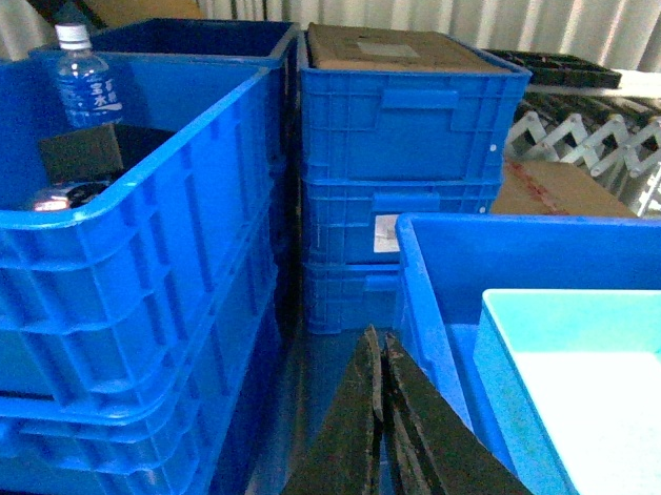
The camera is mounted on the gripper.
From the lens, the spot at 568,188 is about 0.957 m away.
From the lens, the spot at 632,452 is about 0.432 m away.
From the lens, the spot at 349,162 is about 0.626 m away.
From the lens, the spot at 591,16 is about 1.480 m away.
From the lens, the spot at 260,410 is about 0.665 m away.
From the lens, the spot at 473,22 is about 1.512 m away.
